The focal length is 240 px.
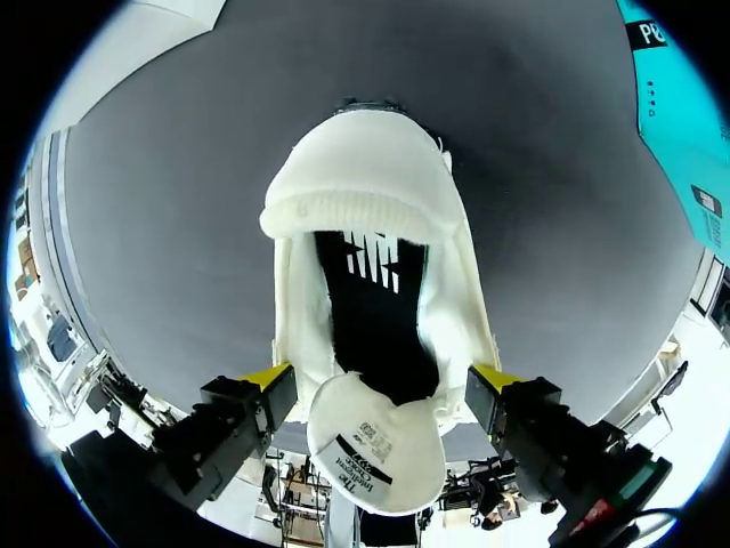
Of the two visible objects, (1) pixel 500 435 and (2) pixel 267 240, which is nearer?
(1) pixel 500 435

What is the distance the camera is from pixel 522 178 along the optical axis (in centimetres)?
14.0

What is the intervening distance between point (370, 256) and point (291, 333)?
0.059 m

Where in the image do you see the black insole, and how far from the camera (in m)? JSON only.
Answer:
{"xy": [371, 330], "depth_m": 0.153}

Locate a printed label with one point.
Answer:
(356,467)

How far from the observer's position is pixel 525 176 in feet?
0.457

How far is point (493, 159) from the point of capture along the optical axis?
0.443ft

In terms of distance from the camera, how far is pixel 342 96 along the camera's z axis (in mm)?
116

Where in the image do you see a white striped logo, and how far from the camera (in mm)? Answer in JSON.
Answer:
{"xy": [371, 260], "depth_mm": 134}

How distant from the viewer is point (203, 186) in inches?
5.53

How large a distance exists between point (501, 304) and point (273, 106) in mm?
239

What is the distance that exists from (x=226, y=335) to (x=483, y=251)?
26.5 centimetres

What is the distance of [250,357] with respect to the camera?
0.235m

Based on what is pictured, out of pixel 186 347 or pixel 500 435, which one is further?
pixel 186 347

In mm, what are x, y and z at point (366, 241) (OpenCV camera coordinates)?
(-8, -21, 127)

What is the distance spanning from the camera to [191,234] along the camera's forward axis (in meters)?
0.160

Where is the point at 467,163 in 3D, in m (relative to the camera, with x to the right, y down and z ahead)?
(0.056, -0.077, 0.138)

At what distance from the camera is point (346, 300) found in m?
0.146

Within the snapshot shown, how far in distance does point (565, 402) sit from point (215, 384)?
0.529 metres

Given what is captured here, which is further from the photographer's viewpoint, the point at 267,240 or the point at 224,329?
the point at 224,329
